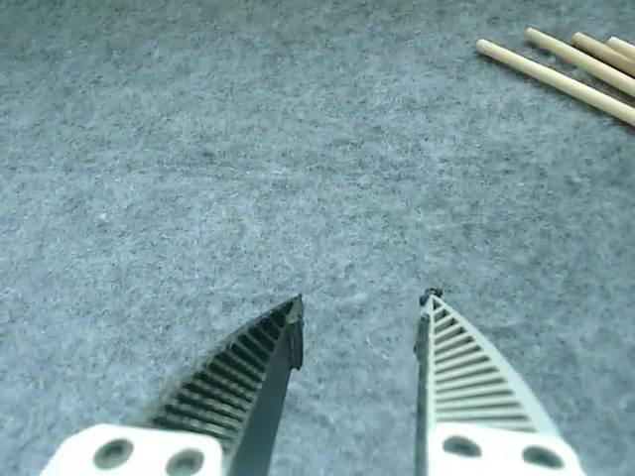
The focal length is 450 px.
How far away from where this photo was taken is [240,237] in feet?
0.647

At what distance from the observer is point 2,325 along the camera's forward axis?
0.203 metres

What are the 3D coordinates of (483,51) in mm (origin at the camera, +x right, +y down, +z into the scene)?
(78, -87, 211)

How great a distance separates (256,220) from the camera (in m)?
0.199

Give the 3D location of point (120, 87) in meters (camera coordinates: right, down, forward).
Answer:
(-0.113, -0.085, 0.258)

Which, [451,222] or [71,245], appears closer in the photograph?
[451,222]

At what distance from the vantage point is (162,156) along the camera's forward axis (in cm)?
22.8

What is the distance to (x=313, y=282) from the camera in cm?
18.0

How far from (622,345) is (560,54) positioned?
129 millimetres

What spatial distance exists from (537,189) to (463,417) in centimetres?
12.5

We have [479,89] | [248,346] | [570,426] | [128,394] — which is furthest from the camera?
[479,89]

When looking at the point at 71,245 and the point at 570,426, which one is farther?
the point at 71,245

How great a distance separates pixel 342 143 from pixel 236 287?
3.21 inches

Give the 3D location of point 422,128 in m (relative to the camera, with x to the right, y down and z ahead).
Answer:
(0.047, -0.049, 0.201)

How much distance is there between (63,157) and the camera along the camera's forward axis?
24.3 cm

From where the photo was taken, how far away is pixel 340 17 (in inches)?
9.64

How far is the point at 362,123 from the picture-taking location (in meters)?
0.210

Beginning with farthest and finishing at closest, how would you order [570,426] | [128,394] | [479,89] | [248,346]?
[479,89] → [128,394] → [570,426] → [248,346]

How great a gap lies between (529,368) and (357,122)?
0.414 feet

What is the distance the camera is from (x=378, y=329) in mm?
166

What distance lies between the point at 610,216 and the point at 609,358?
5.3 centimetres

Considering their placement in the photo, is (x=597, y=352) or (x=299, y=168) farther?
(x=299, y=168)

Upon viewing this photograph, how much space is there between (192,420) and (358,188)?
0.431 ft
